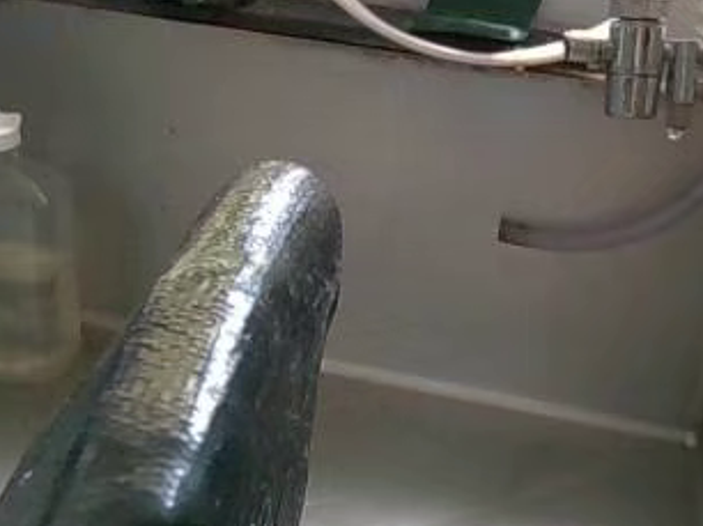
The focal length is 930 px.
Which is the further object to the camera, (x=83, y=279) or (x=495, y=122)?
(x=83, y=279)

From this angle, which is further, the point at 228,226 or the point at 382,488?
the point at 382,488

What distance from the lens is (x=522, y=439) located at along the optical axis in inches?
22.44

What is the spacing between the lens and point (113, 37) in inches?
22.20

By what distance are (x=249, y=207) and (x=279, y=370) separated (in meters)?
0.021

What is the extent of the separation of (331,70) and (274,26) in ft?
0.136

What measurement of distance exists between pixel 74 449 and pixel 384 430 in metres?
0.525

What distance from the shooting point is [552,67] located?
497mm

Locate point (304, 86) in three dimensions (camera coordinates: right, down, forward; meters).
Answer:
(-0.027, -0.107, 0.543)

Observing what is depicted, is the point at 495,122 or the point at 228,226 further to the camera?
the point at 495,122

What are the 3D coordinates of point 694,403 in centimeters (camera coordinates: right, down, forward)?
(20.7, 8.3, 55.2)

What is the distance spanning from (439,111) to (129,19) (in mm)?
197

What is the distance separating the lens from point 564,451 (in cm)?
56.0

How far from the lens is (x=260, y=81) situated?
0.550m

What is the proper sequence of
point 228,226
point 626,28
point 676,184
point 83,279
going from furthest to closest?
1. point 83,279
2. point 676,184
3. point 626,28
4. point 228,226

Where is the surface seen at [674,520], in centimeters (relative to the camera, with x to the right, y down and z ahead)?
(17.8, 14.1, 51.0)

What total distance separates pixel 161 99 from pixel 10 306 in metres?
0.156

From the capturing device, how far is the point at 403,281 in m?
0.580

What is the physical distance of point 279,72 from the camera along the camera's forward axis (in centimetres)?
54.4

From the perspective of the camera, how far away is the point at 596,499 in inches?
20.69

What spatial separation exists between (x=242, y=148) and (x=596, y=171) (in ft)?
0.707

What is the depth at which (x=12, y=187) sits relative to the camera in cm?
55.0

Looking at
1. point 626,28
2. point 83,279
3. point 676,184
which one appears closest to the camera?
point 626,28
